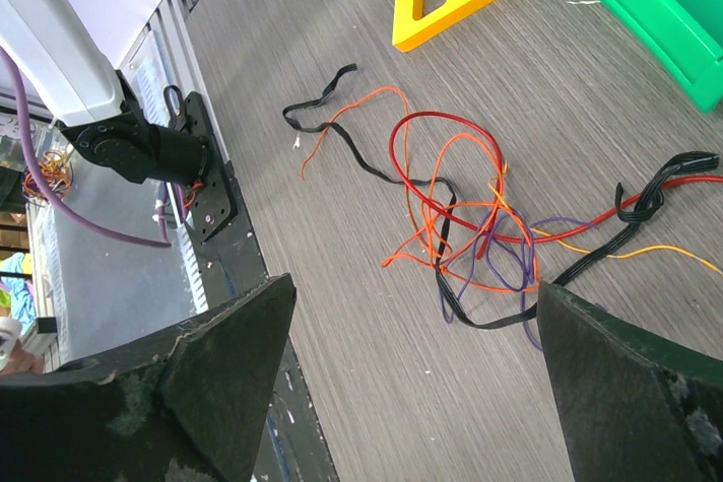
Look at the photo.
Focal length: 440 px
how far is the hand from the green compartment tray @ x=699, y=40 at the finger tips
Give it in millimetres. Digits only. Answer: 203
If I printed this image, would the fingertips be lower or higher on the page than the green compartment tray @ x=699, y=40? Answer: lower
